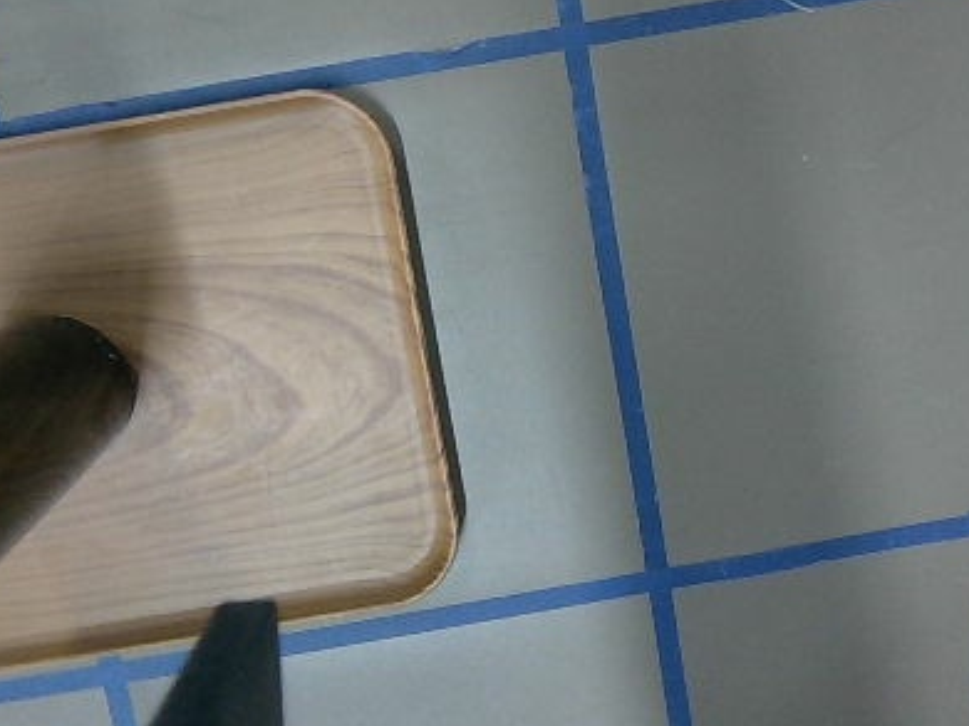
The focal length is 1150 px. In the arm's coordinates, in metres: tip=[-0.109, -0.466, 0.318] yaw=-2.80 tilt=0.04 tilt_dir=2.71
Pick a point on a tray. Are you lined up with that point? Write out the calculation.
Tray: at (231, 241)
Spot straight below the gripper: (541, 249)
Gap right in the picture ≈ -0.129 m
Gap up in the picture ≈ 0.004 m
Picture right, in the arm's axes = (cos(yaw), sin(yaw)) = (cos(-2.80), sin(-2.80)) = (-0.942, -0.335)
Picture up, in the arm's axes = (-sin(yaw), cos(yaw)) = (0.335, -0.942)
Move = gap right * picture right + gap up * picture up = -0.129 * (-0.942, -0.335) + 0.004 * (0.335, -0.942) = (0.123, 0.039) m
Target = tip + move = (-0.109, -0.466) + (0.123, 0.039) = (0.014, -0.427) m
Length of the move = sqrt(0.123^2 + 0.039^2) = 0.129 m
Lined up (within 0.02 m)? 0.129 >= 0.02, so no
